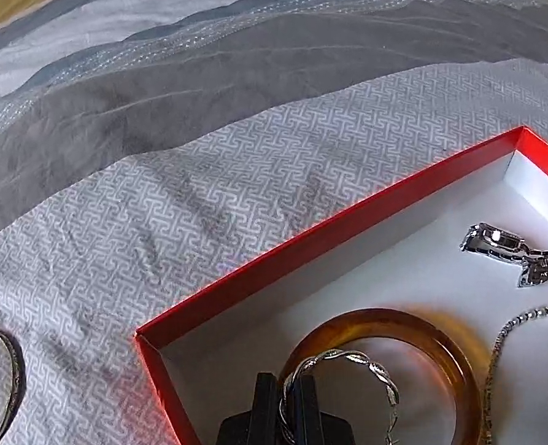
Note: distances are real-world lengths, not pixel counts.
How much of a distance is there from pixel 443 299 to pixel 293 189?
0.09m

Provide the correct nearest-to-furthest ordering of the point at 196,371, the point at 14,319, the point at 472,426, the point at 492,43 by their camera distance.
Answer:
the point at 472,426 < the point at 196,371 < the point at 14,319 < the point at 492,43

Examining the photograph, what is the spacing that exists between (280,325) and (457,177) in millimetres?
102

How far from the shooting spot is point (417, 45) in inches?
11.19

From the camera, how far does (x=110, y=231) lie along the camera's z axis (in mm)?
183

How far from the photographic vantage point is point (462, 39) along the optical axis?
0.30 metres

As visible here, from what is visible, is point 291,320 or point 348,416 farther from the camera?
point 291,320

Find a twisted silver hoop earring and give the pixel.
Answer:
(359, 361)

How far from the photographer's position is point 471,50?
0.919 ft

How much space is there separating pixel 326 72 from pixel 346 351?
20.1 cm

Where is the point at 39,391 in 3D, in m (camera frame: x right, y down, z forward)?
(-0.104, 0.069, 0.130)

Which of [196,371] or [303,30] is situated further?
[303,30]

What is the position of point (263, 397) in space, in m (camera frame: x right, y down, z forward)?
(-0.003, 0.049, 0.098)

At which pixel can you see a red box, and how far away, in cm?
(337,220), 13.2 cm

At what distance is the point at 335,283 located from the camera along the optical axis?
152mm

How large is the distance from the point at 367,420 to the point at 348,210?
7.6cm

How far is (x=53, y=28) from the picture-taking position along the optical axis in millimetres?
505

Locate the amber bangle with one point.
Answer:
(453,354)

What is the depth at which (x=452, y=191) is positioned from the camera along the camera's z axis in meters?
0.16

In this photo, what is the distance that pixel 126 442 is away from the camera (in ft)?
0.38
